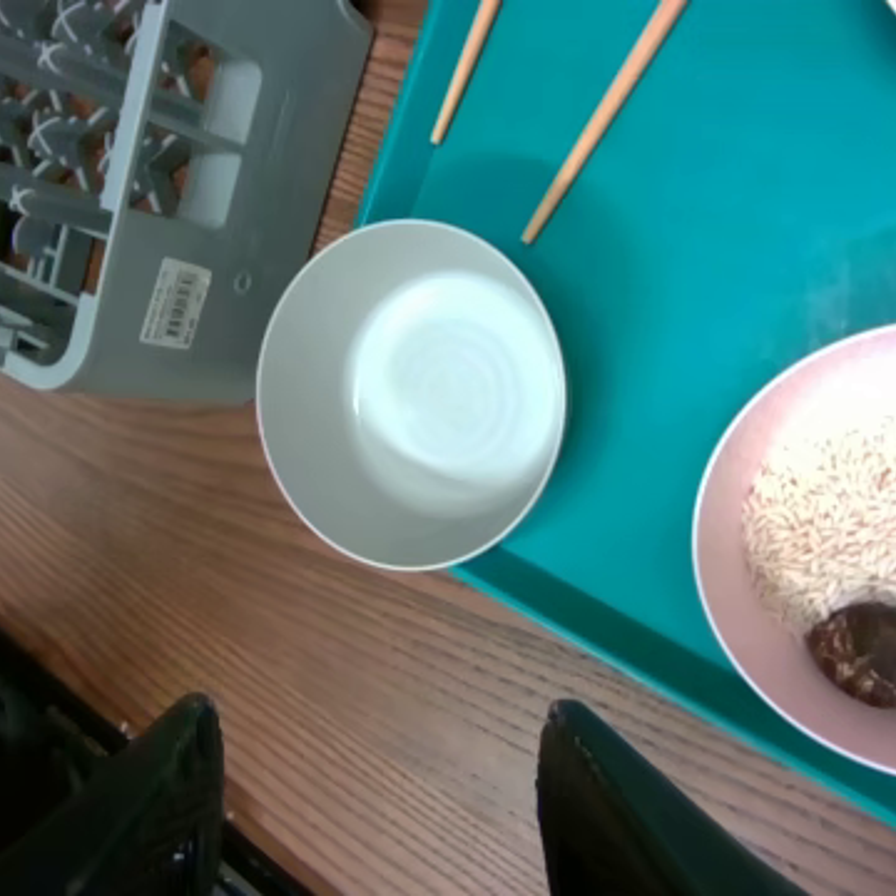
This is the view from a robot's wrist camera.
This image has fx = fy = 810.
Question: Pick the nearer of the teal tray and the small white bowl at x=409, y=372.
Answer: teal tray

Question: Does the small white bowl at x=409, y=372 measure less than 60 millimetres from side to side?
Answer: No.

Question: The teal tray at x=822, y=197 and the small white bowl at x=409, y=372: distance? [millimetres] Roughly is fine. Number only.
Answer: 153

